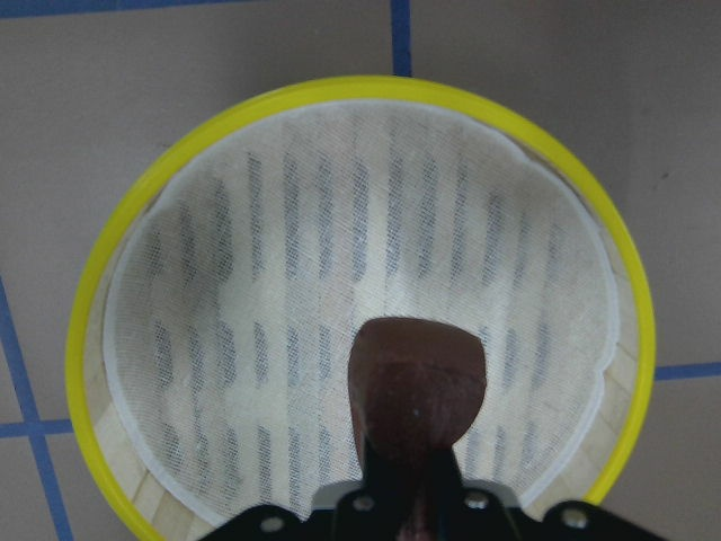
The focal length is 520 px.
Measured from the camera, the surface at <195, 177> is 20 cm away.
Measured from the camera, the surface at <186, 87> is 27 cm away.
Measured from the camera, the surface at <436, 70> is 28 cm away.
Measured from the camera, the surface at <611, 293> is 21 cm away.
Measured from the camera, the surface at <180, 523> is 22 cm away.
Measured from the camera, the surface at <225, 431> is 23 cm away.
